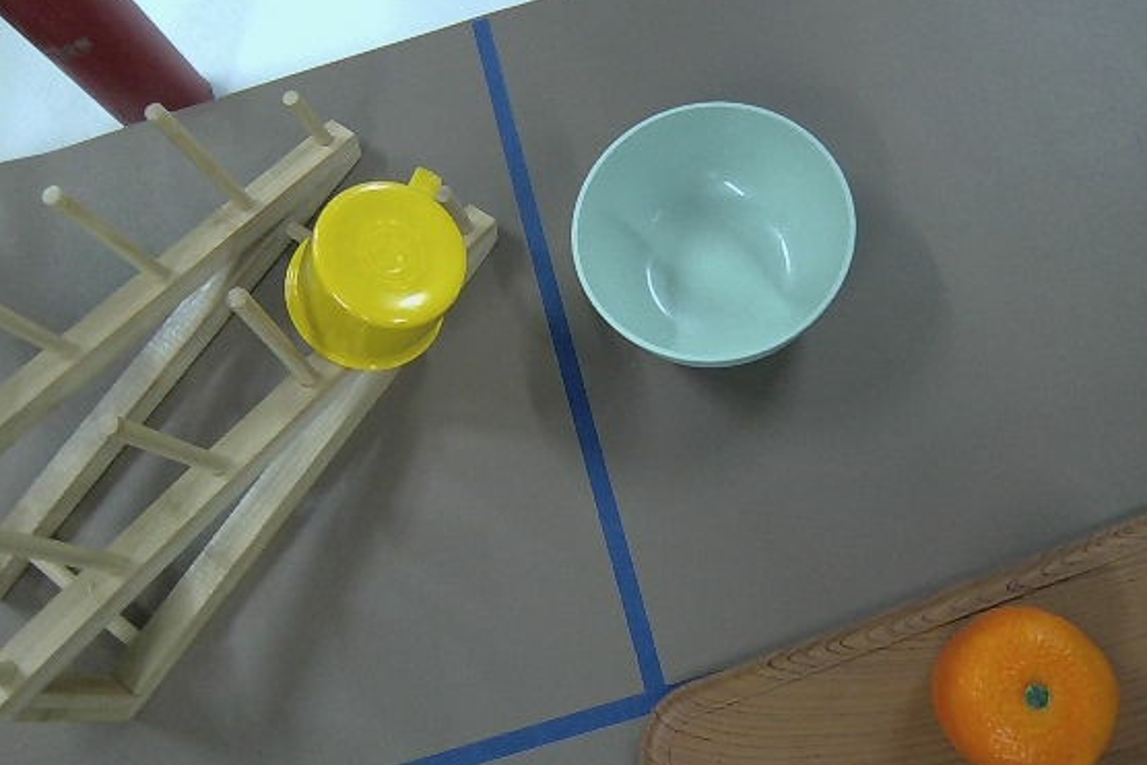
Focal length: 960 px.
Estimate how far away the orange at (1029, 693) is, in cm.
37.3
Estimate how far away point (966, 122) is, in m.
0.516
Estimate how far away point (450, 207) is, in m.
0.479
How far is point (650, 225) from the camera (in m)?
0.490
